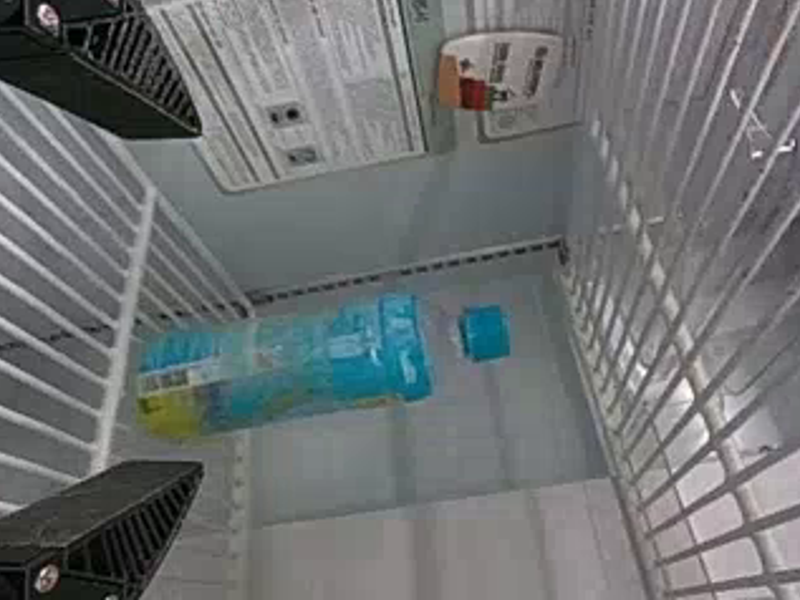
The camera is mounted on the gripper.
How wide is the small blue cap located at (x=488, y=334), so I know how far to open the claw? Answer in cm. 2.5 cm
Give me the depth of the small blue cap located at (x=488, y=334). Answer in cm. Depth: 29.0 cm.
